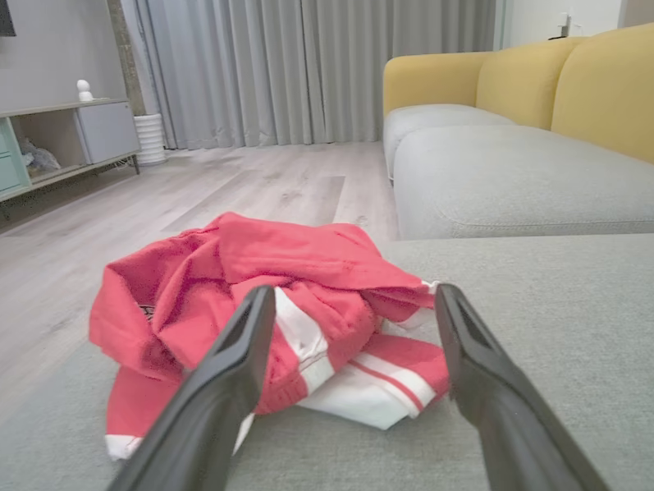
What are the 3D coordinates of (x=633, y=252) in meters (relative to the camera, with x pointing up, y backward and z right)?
(-0.006, -0.381, 0.311)

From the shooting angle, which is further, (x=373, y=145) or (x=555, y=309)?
(x=373, y=145)

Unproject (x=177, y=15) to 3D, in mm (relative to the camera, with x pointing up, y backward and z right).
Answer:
(1907, -3467, -1230)

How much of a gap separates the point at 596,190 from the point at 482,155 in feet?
1.017

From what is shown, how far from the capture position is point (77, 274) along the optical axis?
4.604 feet

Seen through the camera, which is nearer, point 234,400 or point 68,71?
point 234,400

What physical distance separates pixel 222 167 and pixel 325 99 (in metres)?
1.227

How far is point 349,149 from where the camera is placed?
3.339 meters

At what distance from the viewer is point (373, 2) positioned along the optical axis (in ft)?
10.819

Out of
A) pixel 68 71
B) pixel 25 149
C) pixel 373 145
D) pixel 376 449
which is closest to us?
pixel 376 449

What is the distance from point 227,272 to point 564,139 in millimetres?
1249

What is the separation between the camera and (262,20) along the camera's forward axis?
11.231 ft

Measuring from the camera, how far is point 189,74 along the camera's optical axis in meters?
3.628

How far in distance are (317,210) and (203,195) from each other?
2.559ft

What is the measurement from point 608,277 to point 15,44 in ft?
9.916

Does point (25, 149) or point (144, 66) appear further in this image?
point (144, 66)

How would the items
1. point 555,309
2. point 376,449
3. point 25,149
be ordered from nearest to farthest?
point 376,449
point 555,309
point 25,149

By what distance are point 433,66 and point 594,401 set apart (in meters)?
2.774

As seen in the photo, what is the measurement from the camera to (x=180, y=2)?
3.423m

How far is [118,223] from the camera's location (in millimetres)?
1886

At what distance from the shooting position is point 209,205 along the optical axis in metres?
2.071

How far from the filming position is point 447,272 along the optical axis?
0.375 m

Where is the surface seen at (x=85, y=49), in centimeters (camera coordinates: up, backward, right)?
(133.9, -287.3, -164.6)
